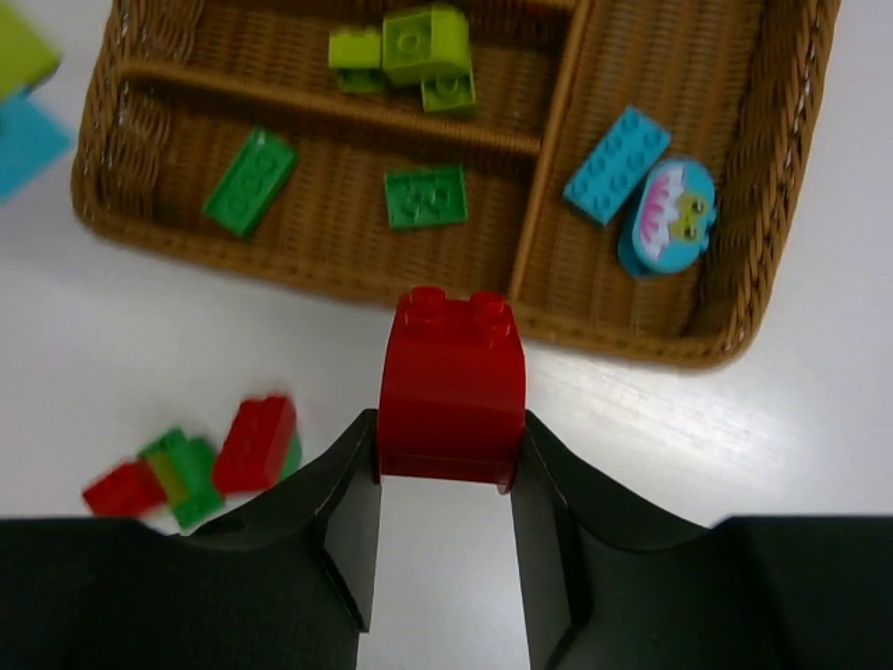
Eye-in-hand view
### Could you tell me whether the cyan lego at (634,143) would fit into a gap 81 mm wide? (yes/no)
yes

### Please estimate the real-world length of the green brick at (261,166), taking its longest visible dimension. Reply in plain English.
The object referred to as the green brick at (261,166) is roughly 65 mm long.

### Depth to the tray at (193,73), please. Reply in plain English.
From the lens, the tray at (193,73) is about 311 mm away.

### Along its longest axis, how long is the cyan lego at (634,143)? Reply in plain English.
Based on the photo, the length of the cyan lego at (634,143) is estimated at 65 mm.

